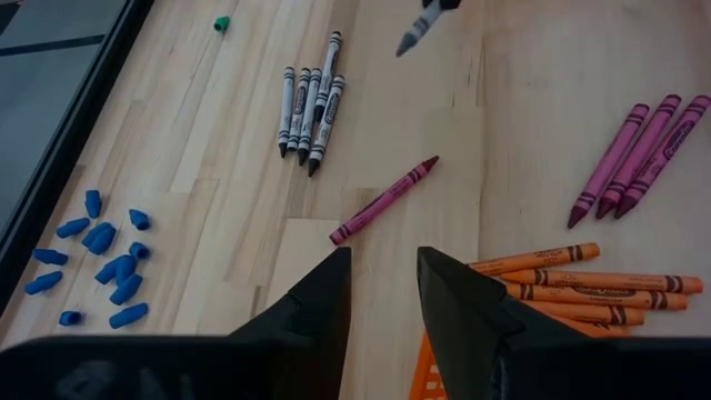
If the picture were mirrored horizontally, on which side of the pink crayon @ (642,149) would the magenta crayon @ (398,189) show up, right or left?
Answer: right
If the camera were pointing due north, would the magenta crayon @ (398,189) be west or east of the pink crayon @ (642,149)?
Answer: west
